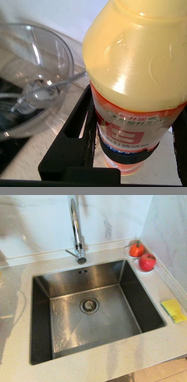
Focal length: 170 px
Estimate the real-world distance between the spot at x=32, y=136 and the spot at x=157, y=163. [mm] Answer in JSON. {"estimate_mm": 198}
Estimate, in the real 3D scene, the distance from the spot at x=145, y=179 to the spot at x=163, y=151. [mm] Answer in JSON. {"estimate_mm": 51}
What depth does the camera see the spot at x=15, y=116 at in mm? Answer in JSON. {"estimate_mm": 287}
